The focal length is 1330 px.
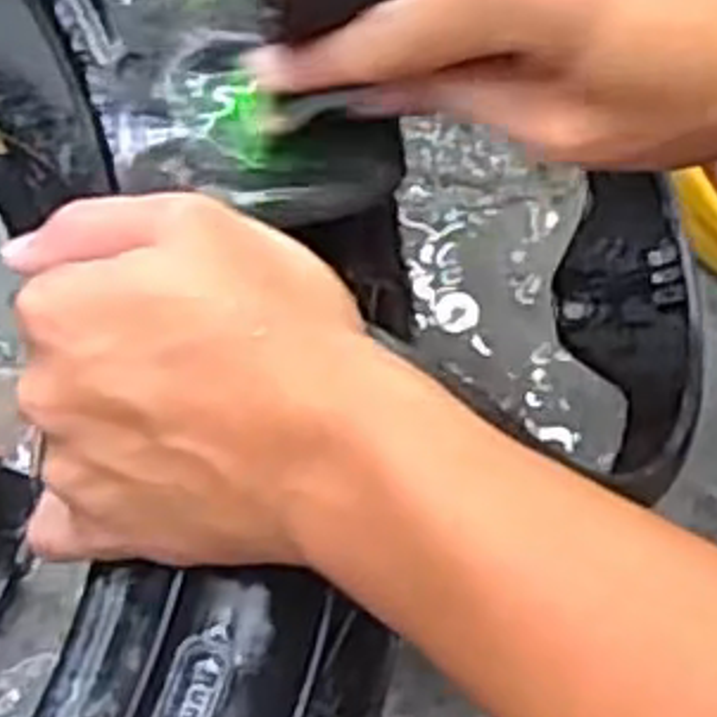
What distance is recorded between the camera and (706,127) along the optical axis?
1.059ft

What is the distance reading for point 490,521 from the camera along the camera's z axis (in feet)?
0.902

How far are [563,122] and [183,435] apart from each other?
0.117 m

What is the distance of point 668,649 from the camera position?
24.1 cm

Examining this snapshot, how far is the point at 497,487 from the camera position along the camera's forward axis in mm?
280

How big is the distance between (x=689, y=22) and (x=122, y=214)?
0.140 metres

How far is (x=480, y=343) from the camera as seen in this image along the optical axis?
2.135 feet

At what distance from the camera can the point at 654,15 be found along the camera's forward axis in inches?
11.97

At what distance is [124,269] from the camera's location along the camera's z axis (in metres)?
0.318

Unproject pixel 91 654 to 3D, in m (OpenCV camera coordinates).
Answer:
(-0.074, 0.082, 0.360)

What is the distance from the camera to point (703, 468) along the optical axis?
63.9 cm

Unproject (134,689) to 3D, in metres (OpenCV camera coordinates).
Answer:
(-0.060, 0.088, 0.344)

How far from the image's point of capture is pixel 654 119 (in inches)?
12.60

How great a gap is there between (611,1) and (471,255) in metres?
0.355

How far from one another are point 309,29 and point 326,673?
0.560 ft

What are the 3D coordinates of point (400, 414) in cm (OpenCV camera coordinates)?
(0.9, 1.3, 29.9)
